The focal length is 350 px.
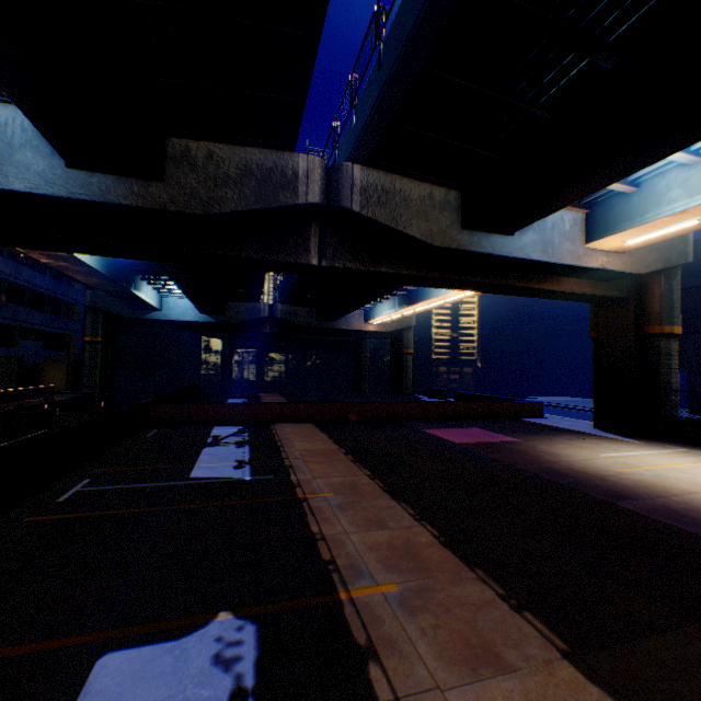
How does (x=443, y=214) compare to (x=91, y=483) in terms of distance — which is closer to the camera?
(x=91, y=483)

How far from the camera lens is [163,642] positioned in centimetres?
354

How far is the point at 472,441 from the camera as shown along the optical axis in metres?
13.7

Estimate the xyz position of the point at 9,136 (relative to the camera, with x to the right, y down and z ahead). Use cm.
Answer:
(-814, -511, 836)

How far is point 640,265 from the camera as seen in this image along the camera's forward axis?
1418cm

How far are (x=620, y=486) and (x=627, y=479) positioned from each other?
93 centimetres

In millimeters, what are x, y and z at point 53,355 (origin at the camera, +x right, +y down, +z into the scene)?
(-25652, 425, 30234)

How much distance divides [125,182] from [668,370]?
70.0 feet

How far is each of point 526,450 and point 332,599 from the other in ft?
34.1

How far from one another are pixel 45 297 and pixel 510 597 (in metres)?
38.1

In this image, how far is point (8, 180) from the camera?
832 centimetres

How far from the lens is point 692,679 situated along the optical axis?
3250 mm

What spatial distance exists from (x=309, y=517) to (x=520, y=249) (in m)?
11.3

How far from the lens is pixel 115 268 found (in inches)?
828

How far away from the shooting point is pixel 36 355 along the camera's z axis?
27.9 metres

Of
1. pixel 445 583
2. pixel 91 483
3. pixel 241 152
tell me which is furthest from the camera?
pixel 241 152

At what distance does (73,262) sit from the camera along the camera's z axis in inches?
682

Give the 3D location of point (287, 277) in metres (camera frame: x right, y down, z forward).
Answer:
(-5.67, -6.56, 31.55)

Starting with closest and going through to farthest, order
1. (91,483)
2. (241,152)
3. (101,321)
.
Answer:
(91,483), (241,152), (101,321)

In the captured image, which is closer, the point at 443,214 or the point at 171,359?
the point at 443,214

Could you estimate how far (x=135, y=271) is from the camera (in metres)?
24.5

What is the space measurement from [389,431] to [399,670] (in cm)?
1243

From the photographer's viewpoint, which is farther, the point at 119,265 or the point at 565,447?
the point at 119,265
